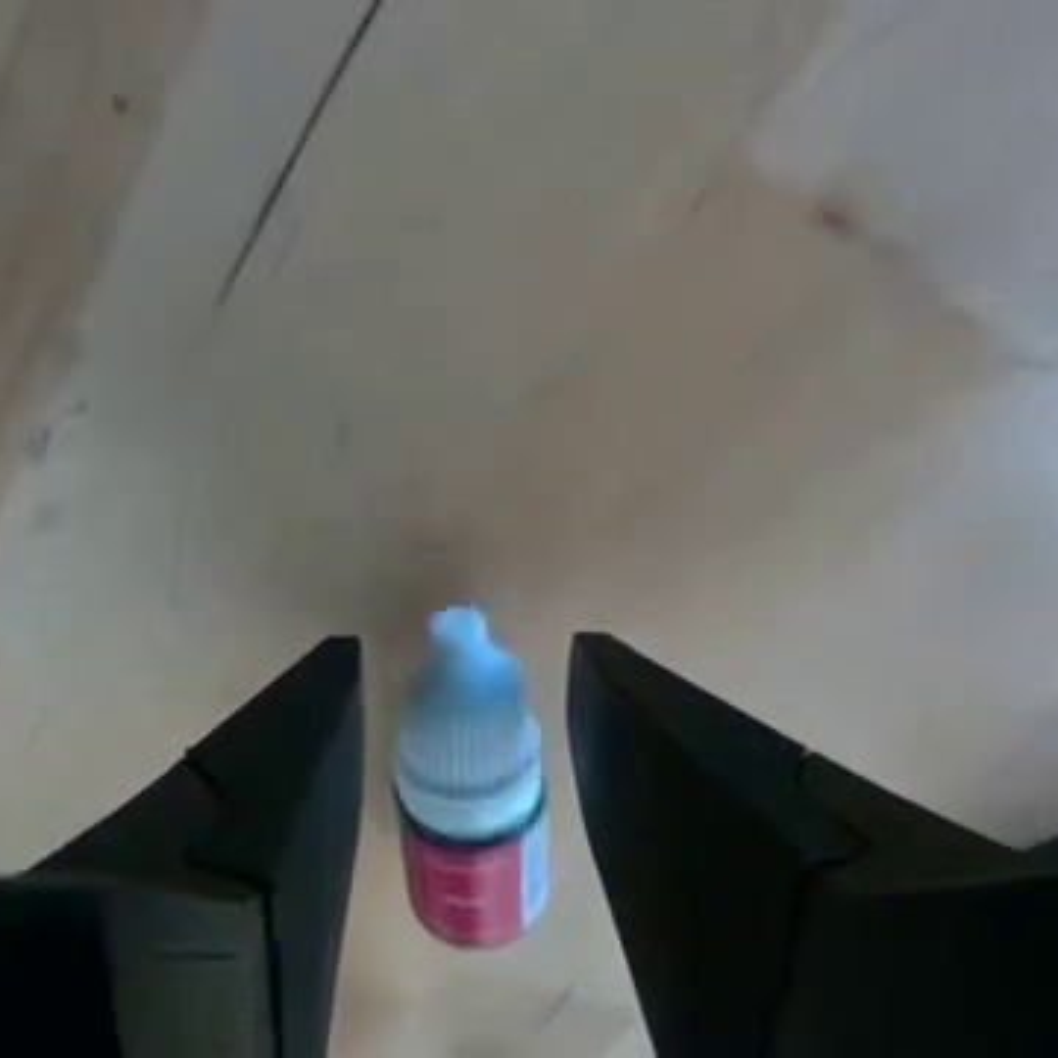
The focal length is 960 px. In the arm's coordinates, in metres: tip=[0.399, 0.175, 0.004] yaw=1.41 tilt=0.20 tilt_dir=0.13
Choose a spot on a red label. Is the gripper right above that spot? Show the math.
Red label: pixel (468, 891)
Where the gripper would land: (484, 682)
Gap right in the picture: about -0.002 m
Gap up in the picture: about -0.028 m
Picture right, in the arm's axes = (cos(yaw), sin(yaw)) = (cos(1.41), sin(1.41)) = (0.160, 0.987)
Picture up, in the arm's axes = (-sin(yaw), cos(yaw)) = (-0.987, 0.160)
Move = gap right * picture right + gap up * picture up = -0.002 * (0.160, 0.987) + (-0.028) * (-0.987, 0.160) = (0.027, -0.006) m
Target = tip + move = (0.399, 0.175) + (0.027, -0.006) = (0.426, 0.169) m
Length of the move = sqrt(0.027^2 + (-0.006)^2) = 0.028 m
Lined up (within 0.02 m)? 0.028 >= 0.02, so no
